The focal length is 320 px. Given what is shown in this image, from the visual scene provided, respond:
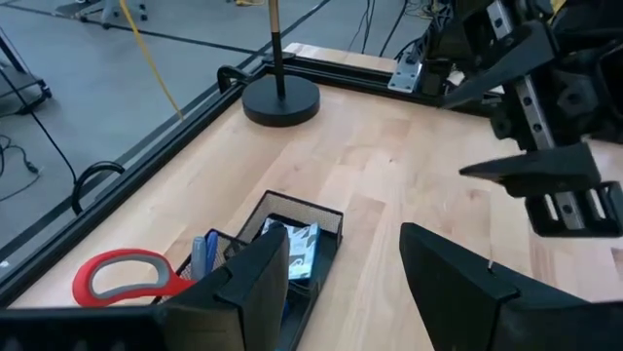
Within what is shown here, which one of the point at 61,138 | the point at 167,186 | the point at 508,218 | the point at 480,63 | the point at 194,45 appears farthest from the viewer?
the point at 194,45

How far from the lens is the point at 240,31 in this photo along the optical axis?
325.1cm

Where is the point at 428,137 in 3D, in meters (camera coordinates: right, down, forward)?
(0.203, -0.073, 0.558)

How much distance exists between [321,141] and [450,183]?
0.219m

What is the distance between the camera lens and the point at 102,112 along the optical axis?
2.215 m

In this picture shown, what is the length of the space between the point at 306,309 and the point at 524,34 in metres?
0.287

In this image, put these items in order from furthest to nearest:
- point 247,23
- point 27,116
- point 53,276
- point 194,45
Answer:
point 247,23
point 194,45
point 27,116
point 53,276

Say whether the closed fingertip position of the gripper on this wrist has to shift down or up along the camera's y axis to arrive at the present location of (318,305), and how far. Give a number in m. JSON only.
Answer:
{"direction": "down", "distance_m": 0.120}

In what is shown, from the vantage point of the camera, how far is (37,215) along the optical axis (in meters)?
1.557

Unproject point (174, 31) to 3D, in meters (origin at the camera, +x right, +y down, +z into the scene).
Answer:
(-1.468, -1.547, 3.292)

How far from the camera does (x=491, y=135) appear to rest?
56.2 cm

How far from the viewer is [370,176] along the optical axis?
0.488 metres

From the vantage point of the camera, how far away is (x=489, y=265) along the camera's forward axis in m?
0.071

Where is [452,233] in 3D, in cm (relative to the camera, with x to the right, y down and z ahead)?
(18.1, 7.2, 41.2)

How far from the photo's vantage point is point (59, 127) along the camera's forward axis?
6.861ft

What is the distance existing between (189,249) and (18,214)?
1.768 m

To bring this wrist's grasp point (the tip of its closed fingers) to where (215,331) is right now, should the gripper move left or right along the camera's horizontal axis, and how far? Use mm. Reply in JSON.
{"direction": "left", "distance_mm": 25}

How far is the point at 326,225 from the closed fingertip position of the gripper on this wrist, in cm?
28.4

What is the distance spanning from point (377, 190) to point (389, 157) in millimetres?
81

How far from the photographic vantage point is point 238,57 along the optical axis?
110.96 inches

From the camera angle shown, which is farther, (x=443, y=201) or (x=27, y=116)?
(x=27, y=116)

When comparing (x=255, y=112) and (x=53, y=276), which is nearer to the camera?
(x=53, y=276)

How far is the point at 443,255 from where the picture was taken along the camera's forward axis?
0.077 meters

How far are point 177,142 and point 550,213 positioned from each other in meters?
0.507

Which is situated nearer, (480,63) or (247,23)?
(480,63)

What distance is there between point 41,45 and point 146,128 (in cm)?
206.8

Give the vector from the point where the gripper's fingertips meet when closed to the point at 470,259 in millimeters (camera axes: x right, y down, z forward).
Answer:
(27, 0, -35)
